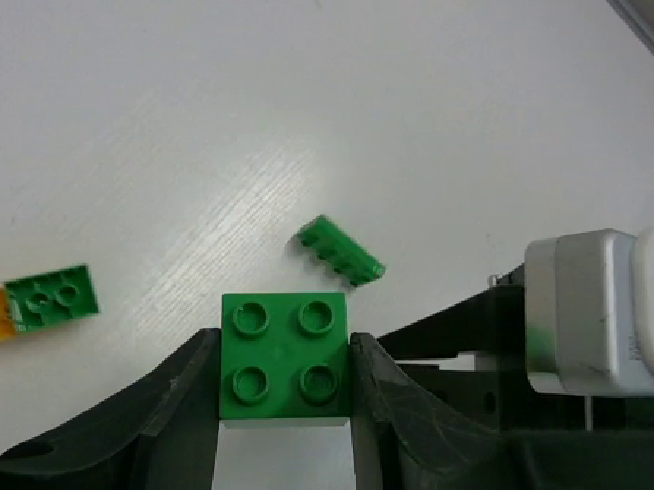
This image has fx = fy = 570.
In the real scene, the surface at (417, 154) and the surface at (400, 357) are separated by 27.5 centimetres, point to point.
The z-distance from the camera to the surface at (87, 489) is 5.8 centimetres.
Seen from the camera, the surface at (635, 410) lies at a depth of 13.5 centimetres.
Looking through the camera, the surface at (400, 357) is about 25.0 centimetres away.
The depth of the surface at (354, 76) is 48.3 centimetres.
